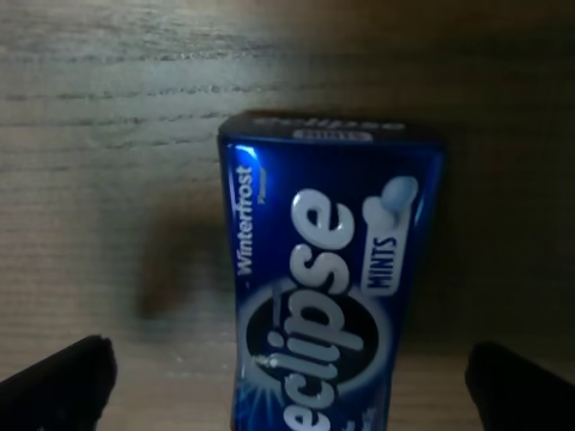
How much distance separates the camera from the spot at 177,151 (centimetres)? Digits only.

8.7

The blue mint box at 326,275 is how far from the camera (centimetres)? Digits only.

7.1

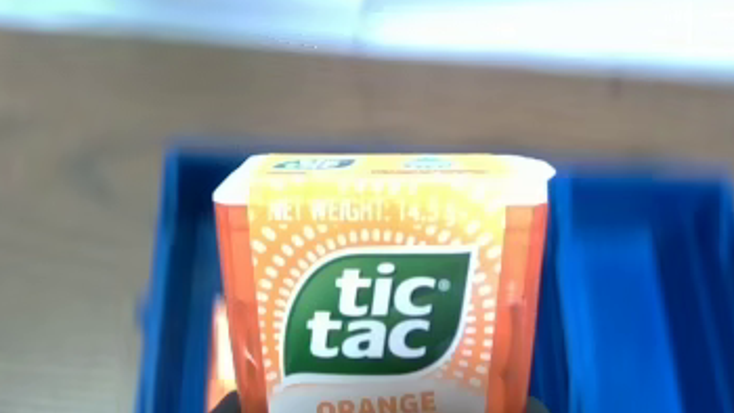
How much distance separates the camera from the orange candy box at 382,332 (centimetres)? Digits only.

6.9

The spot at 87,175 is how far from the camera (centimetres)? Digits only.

38.8

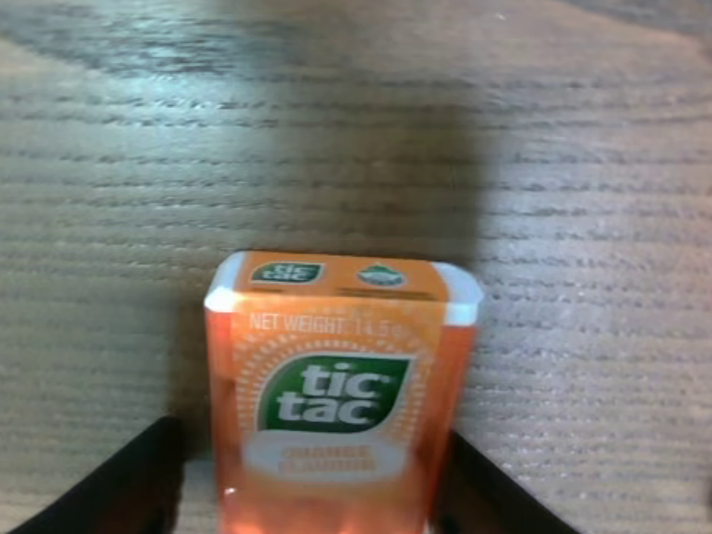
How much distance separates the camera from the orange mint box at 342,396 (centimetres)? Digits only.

7.3

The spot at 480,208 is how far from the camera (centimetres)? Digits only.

8.1

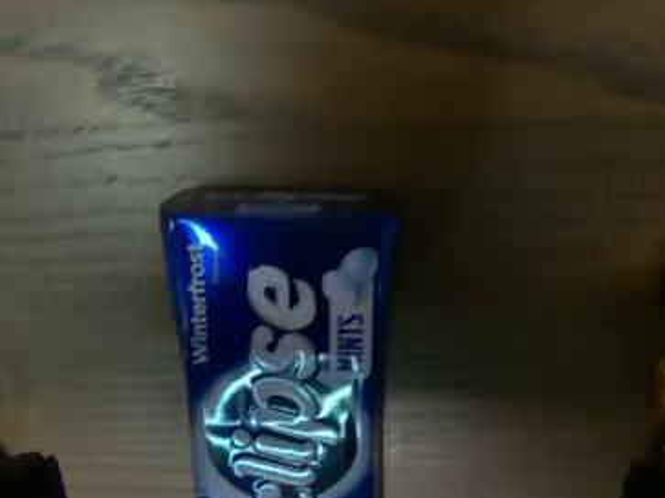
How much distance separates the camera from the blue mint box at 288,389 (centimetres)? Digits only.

9.6

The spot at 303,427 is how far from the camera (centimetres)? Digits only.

9.8

